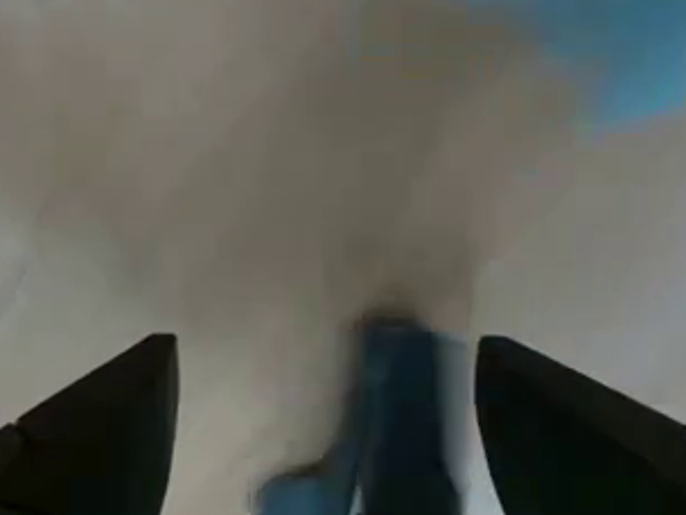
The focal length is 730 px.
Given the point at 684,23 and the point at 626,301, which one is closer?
the point at 684,23

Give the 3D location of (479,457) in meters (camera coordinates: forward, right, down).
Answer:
(0.137, 0.024, 0.036)

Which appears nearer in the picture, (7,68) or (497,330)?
(7,68)

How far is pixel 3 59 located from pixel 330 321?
6.3 centimetres

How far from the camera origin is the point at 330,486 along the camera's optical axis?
5.37 inches

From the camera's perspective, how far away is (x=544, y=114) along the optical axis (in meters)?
0.106

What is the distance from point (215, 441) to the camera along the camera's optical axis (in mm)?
129

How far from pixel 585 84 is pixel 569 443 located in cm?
5.0

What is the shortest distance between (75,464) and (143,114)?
52 mm

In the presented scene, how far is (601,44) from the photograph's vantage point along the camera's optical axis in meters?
0.102

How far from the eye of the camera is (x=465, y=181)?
10.9 centimetres

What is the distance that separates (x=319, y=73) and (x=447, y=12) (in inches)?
0.73

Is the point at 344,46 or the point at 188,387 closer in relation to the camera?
the point at 344,46

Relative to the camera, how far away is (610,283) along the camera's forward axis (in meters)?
0.121

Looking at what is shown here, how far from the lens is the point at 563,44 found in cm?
10.1

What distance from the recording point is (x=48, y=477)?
0.061m

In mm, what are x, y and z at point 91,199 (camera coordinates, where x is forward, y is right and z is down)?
(104, -37, -8)

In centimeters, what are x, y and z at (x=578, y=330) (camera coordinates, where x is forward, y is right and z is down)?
(12.5, 3.8, 1.2)

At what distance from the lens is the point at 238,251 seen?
0.365 ft

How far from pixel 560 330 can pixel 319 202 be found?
0.046 meters

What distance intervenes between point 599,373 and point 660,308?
15mm
